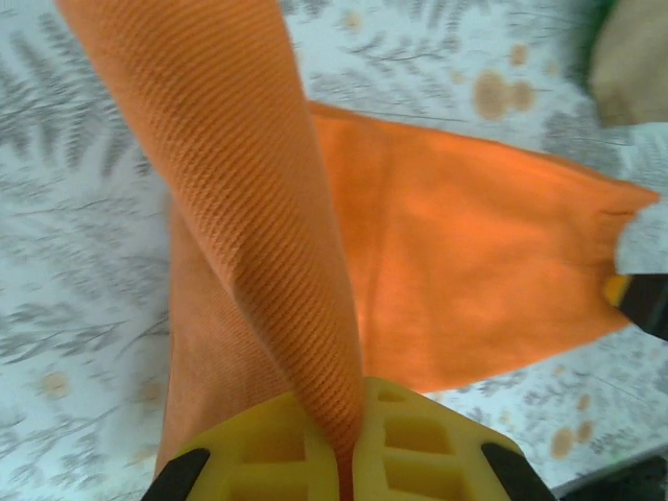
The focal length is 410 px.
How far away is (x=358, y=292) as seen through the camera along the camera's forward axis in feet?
1.03

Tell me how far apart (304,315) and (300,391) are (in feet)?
0.04

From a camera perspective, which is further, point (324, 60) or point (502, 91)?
point (502, 91)

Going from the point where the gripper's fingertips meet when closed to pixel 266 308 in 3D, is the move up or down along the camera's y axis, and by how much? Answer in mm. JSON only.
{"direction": "up", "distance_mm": 25}

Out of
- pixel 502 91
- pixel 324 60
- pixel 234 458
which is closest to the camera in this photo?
pixel 234 458

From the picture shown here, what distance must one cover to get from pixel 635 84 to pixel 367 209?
323 millimetres

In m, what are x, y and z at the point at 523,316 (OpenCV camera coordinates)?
(0.182, 0.064, 0.395)

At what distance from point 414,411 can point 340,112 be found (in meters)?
0.28

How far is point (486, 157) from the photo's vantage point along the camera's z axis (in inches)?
13.96

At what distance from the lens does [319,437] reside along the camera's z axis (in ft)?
0.23

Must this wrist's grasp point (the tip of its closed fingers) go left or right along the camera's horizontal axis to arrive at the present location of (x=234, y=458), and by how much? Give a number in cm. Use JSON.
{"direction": "left", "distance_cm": 1.8}

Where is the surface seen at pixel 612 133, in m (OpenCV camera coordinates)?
(0.317, -0.136, 0.464)

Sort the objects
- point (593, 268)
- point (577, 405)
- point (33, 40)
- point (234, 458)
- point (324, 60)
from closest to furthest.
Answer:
point (234, 458) → point (33, 40) → point (324, 60) → point (593, 268) → point (577, 405)

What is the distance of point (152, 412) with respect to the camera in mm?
281

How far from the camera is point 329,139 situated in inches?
11.72

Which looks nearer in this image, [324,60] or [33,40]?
[33,40]

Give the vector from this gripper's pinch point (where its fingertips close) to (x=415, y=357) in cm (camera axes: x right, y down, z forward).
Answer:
(6.3, 5.4, 24.4)

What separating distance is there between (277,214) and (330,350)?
2.5 cm

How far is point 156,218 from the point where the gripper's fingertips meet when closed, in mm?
225

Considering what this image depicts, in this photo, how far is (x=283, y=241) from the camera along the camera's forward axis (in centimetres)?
6.6

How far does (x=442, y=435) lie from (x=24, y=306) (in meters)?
0.27

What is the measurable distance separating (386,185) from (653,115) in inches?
12.24

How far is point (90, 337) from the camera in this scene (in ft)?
0.86

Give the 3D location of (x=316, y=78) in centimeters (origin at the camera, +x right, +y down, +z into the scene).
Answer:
(-1.6, -13.2, 31.1)

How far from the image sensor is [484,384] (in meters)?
0.41

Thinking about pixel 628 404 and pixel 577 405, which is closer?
pixel 577 405

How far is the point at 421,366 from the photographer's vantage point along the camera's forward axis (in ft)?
1.12
